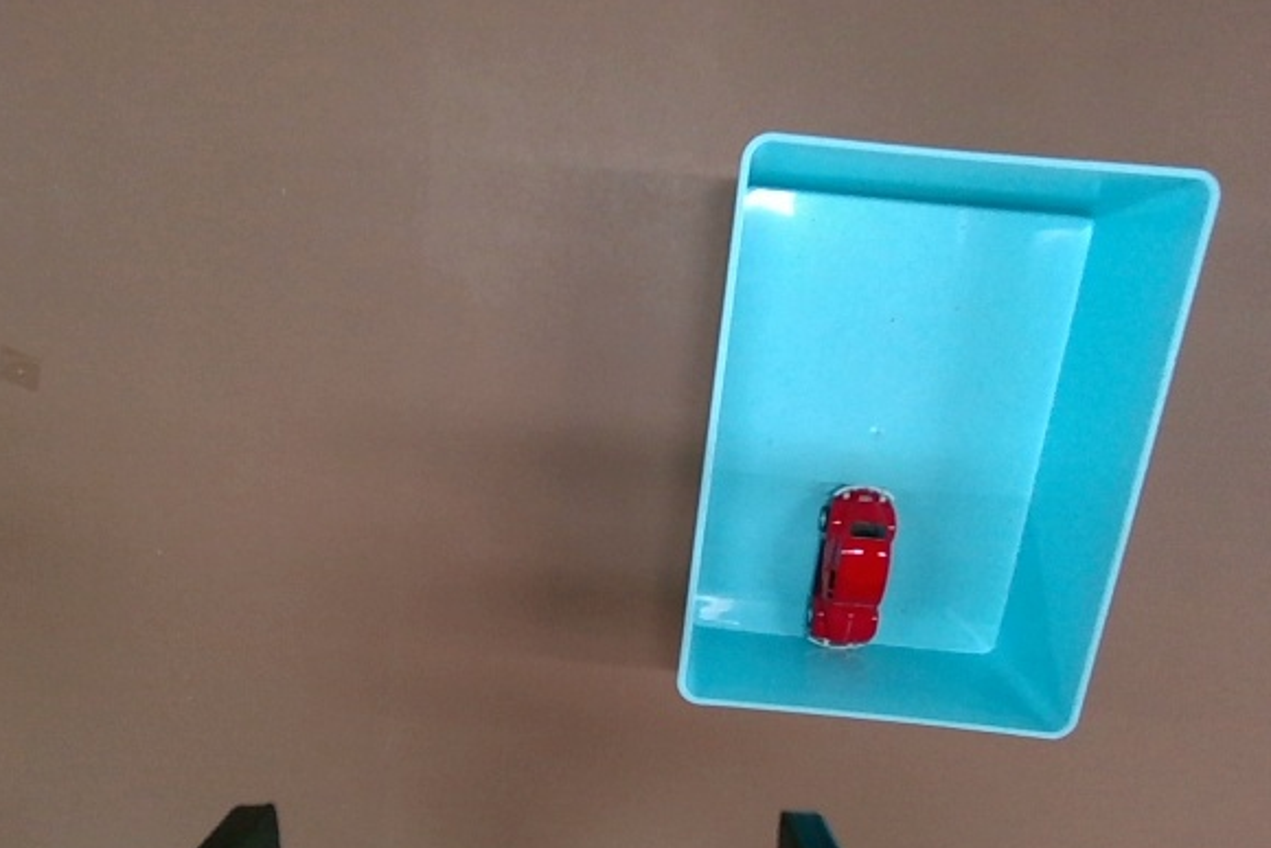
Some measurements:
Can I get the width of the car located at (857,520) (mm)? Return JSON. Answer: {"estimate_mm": 44}
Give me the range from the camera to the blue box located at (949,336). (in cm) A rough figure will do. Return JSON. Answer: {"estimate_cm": 55}
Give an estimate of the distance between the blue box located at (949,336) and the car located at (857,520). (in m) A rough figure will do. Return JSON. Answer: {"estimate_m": 0.13}
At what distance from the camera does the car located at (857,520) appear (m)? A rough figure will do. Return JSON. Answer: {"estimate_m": 0.55}
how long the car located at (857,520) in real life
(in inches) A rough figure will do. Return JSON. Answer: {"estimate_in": 4}
